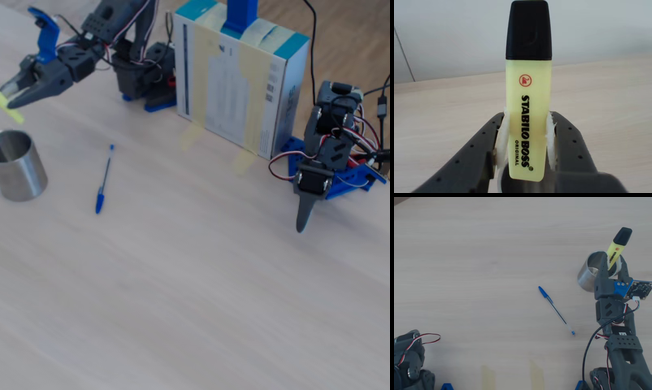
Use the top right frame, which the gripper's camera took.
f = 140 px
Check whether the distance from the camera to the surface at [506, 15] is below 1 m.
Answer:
yes
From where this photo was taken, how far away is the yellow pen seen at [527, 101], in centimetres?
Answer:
about 11 cm
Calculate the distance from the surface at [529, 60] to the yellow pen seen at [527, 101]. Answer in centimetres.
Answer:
about 3 cm
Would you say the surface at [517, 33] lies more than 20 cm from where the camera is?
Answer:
no
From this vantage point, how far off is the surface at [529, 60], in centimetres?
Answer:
about 11 cm
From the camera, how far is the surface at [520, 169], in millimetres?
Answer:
about 131 mm
